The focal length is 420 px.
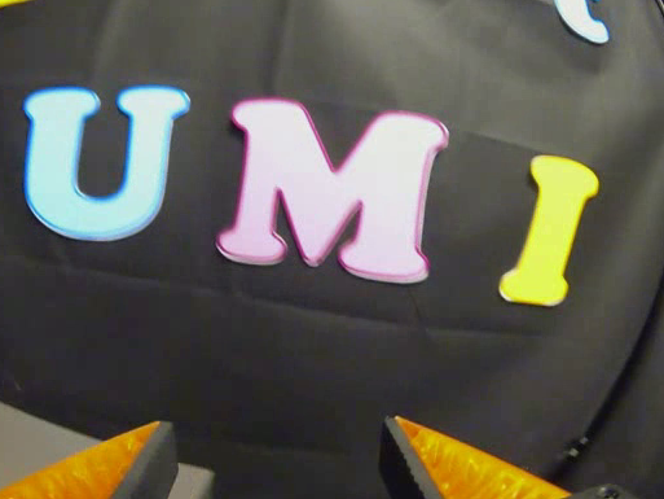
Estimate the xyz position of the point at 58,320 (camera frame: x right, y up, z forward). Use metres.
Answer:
(-0.440, -0.135, 0.564)

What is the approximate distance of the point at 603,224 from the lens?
0.59 meters

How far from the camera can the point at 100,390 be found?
1.910 feet

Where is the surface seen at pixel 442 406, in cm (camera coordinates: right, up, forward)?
(18.5, -28.9, 61.8)

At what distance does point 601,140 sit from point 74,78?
0.87 metres

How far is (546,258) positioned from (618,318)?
0.23 meters

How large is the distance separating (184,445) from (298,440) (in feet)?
0.64

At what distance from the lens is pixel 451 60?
543 millimetres

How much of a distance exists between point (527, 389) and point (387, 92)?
0.59m

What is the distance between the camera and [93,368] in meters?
0.58

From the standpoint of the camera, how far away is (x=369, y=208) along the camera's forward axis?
0.57 meters

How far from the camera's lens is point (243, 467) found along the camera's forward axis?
2.008 ft

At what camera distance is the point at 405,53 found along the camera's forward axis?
1.767 feet

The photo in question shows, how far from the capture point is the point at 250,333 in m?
0.58

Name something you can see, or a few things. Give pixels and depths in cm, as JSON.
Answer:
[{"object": "booth wall", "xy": [287, 363], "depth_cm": 59.2}]
